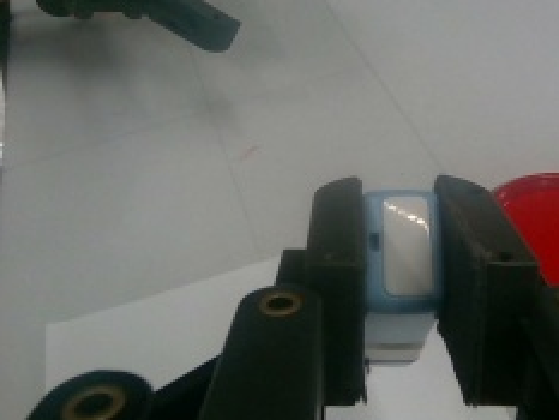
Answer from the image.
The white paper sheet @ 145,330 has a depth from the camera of 209mm.
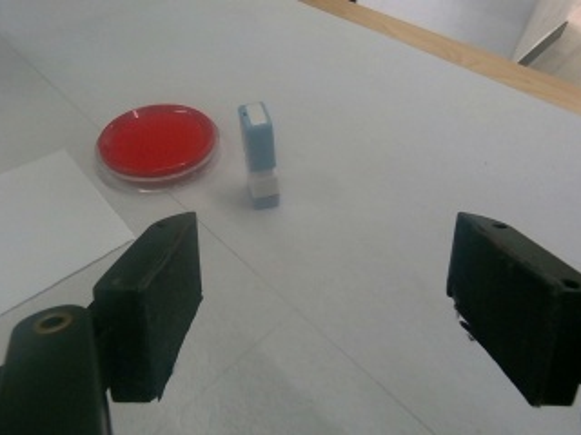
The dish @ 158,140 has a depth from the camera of 260mm.
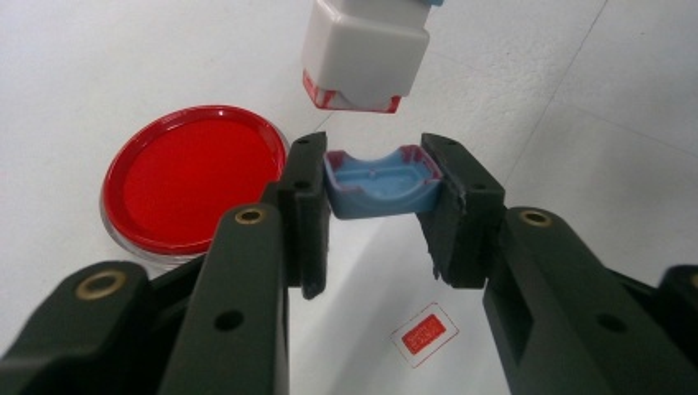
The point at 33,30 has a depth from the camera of 228mm.
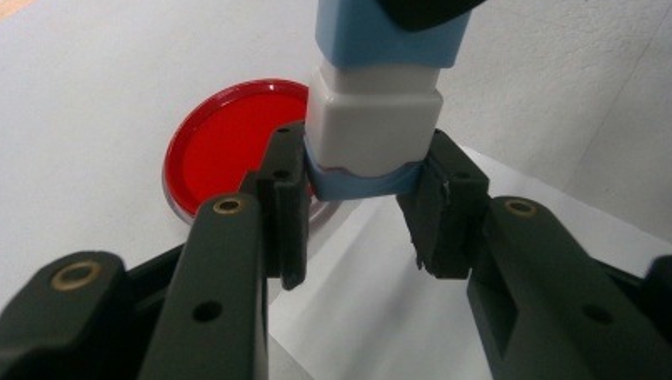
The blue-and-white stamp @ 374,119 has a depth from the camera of 80mm.
